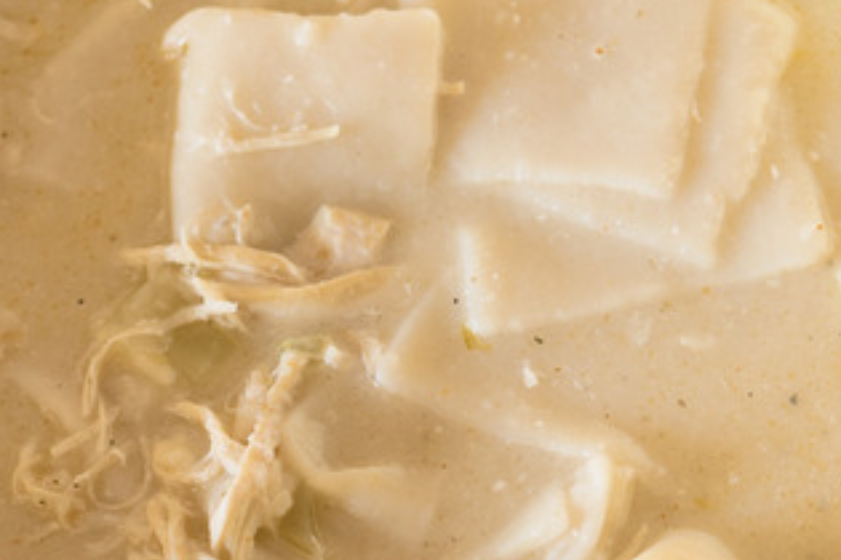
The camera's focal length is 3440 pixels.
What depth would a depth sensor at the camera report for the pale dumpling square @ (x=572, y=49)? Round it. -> 0.56 m
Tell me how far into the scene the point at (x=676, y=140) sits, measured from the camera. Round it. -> 0.55 m
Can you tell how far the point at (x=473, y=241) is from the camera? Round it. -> 0.55 m
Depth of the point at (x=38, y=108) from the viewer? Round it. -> 0.56 m
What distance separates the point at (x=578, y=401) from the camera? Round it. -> 0.54 m
